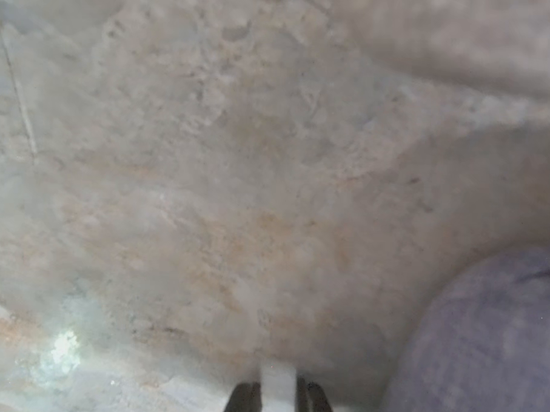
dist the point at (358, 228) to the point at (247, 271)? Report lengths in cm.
Just about 2.4 centimetres.
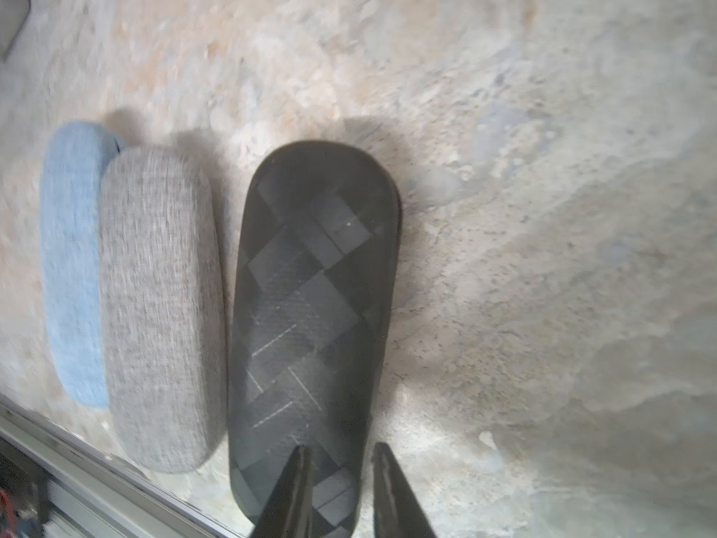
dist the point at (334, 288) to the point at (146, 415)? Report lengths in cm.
Just about 12.9 centimetres.
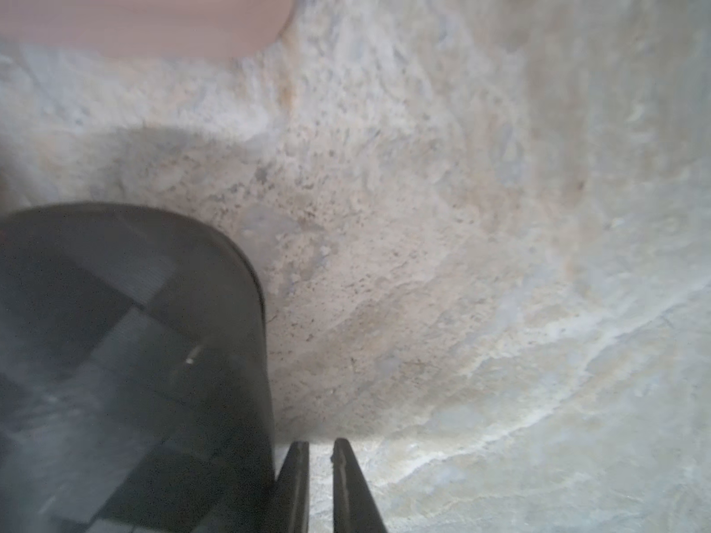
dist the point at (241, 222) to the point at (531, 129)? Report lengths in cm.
Just about 8.0 centimetres.
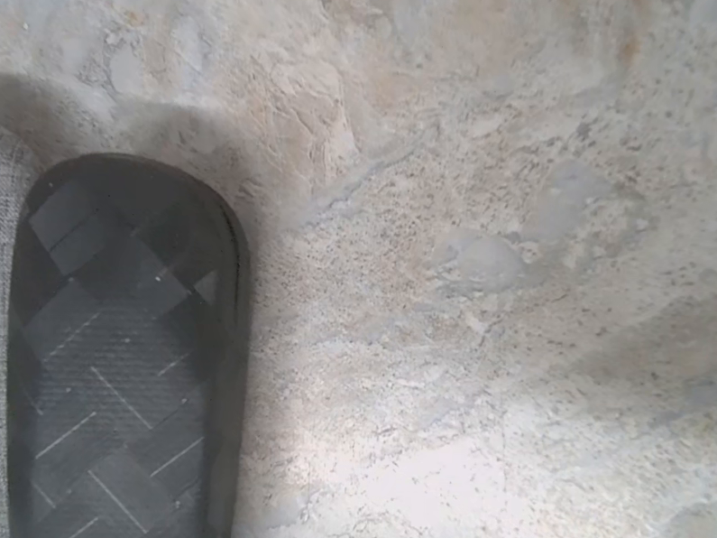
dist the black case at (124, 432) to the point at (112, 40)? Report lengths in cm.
Just about 11.0 centimetres.
